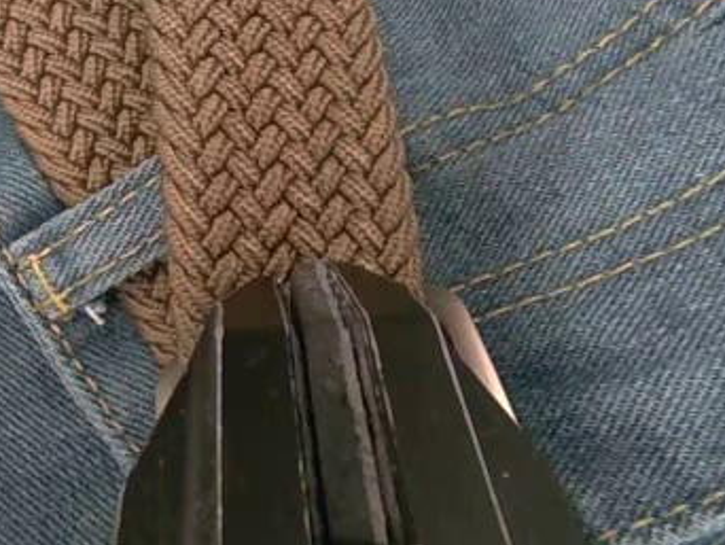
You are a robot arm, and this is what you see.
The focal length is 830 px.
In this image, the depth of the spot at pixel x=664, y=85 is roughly 12.3 centimetres.
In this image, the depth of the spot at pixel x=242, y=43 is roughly 9.9 centimetres.
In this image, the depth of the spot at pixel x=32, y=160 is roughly 11.4 centimetres.
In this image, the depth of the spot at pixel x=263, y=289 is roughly 8.3 centimetres.
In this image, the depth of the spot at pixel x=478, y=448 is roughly 6.5 centimetres.
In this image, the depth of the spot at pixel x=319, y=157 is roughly 9.8 centimetres.
